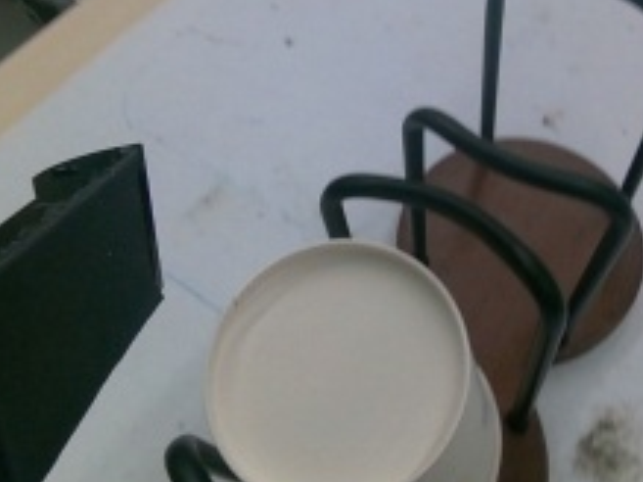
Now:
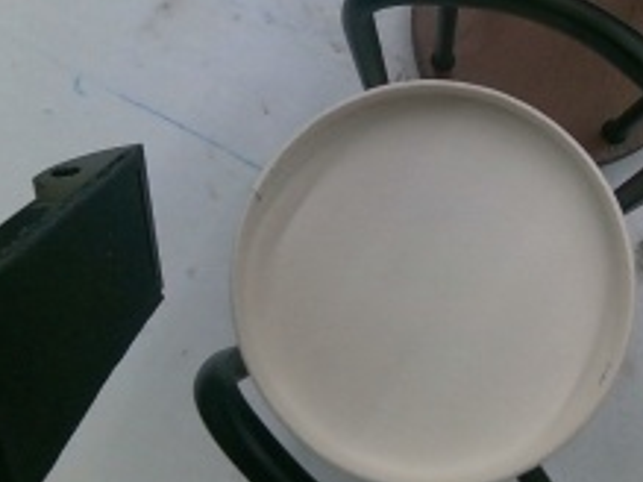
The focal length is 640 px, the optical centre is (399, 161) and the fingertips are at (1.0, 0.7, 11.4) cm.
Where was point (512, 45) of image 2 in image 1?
[476, 259]
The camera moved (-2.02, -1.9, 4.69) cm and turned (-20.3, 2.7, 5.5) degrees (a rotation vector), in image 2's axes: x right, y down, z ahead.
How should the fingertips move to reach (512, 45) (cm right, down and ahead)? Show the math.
In image 1: (476, 259)
Lens distortion: small
Corrected for the turn = (476, 259) rotated by (20.3, -2.7, -5.5) degrees = (444, 24)
Shift in x = 444 - 512 = -68 px
Pixels from centre = 444 - 399 = 45 px
Depth = (focal length * move right - pixels from centre * move ahead) / shift = (640 * (-2.02) - 45 * 4.69) / (-68) = (-1292.8 - 211.05) / (-68) = -1503.85 / (-68) = 22.1 cm
Right of the camera = (x - centre x) * depth / focal length = (512 - 399) * 22.1 / 640 = 3.9 cm
Down from the camera = (y - centre y) * depth / focal length = (45 - 161) * 22.1 / 640 = -4.0 cm
From the fingertips = (right, down, depth) - fingertips = (3.9, -4.0, 22.1) - (1.0, 0.7, 11.4) = (2.9, -4.7, 10.7) cm
If I closed now, would that point be between the fingertips? no
